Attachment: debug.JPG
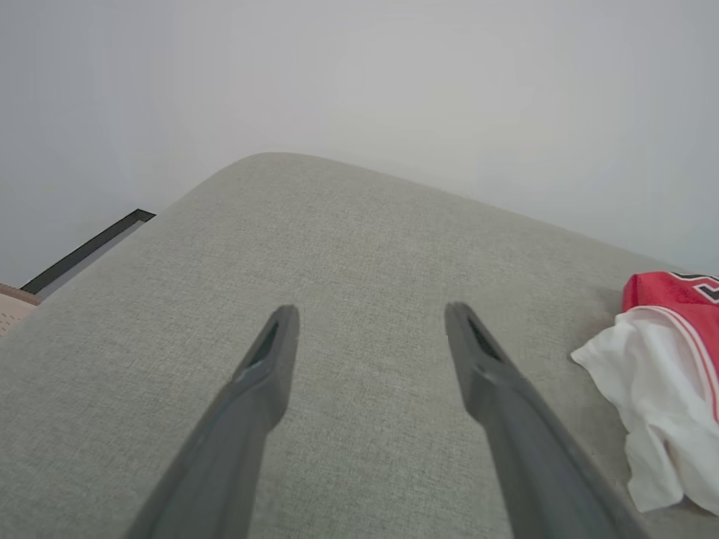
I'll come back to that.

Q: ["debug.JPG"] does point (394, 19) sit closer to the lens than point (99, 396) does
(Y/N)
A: N
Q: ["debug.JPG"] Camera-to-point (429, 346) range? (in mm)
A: 261 millimeters
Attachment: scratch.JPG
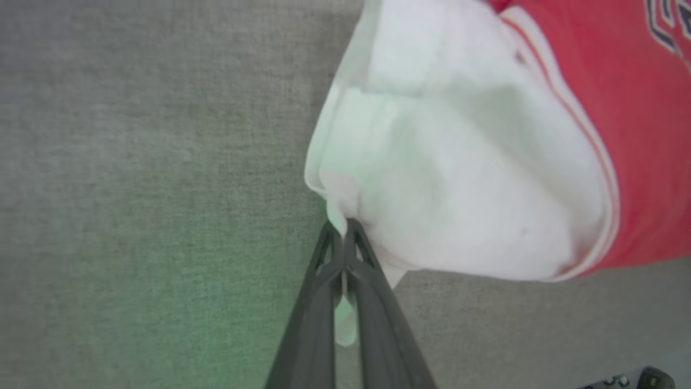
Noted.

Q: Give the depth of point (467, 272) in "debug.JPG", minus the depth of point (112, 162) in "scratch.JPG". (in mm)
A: 239 millimeters
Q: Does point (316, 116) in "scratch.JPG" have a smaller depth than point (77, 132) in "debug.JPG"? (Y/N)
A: Y
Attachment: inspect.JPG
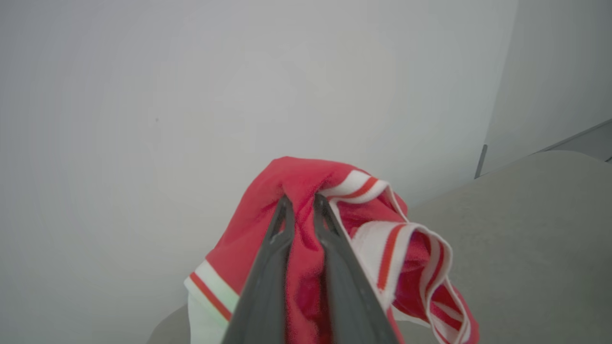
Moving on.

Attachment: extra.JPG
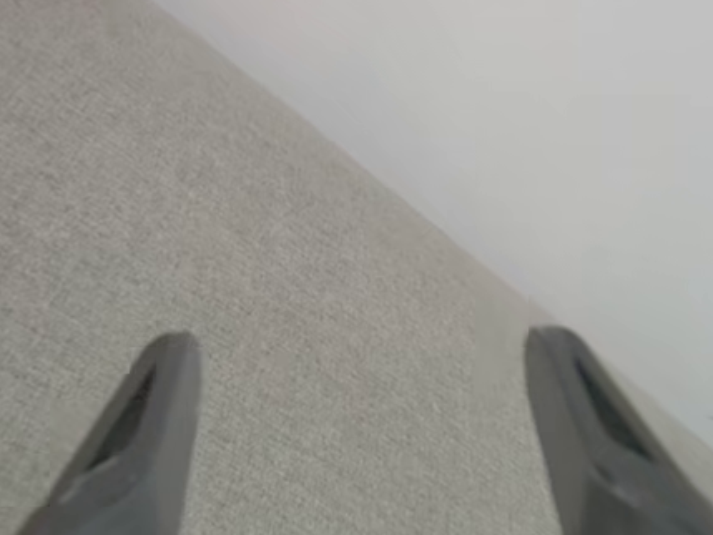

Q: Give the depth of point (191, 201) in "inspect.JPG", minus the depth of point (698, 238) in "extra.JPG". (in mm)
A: -179 millimeters
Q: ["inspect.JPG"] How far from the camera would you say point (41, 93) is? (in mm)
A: 307 millimeters
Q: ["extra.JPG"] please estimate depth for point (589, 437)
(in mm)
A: 83 millimeters
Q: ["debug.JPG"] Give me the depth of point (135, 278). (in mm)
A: 288 millimeters
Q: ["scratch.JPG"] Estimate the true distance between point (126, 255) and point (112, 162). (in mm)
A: 35 millimeters
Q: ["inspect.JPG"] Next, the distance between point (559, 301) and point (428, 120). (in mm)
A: 421 millimeters
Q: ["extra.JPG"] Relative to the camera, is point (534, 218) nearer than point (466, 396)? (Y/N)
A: N
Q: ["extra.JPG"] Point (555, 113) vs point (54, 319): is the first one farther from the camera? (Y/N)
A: Y
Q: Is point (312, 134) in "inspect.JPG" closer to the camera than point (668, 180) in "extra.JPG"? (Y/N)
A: Y
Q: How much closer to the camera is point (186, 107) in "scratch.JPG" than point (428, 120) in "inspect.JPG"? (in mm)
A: 490 millimeters
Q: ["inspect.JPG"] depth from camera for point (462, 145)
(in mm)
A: 663 millimeters
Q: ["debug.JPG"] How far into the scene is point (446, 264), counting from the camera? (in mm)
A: 336 millimeters
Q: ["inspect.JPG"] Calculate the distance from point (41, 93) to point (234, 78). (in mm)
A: 269 millimeters
